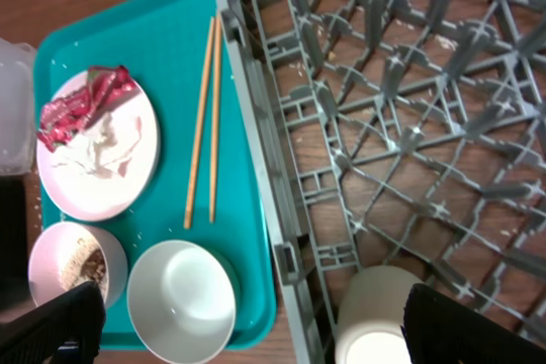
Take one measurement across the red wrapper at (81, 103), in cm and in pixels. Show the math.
Real span ≈ 13.4 cm
Edges: (38, 139), (124, 68)
Span in pixels = sqrt((124 - 38)^2 + (139 - 68)^2) = 112 px
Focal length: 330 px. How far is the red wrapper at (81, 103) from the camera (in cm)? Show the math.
Distance = focal length * real span / span in pixels = 330 * 13.4 / 112 = 39.5 cm
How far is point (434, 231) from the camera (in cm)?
28.6
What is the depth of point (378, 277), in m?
0.242
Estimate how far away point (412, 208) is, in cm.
29.3
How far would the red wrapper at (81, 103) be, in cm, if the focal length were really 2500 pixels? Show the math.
Distance = focal length * real span / span in pixels = 2500 * 13.4 / 112 = 299.1 cm
